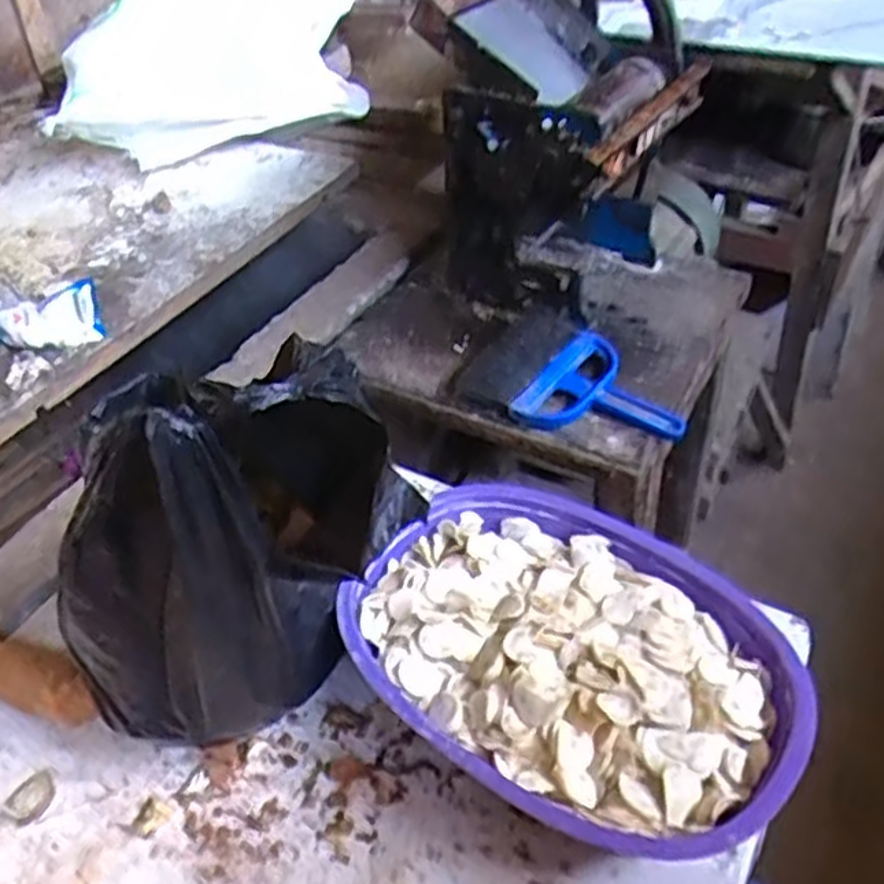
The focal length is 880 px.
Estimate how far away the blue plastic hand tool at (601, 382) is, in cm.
83.6
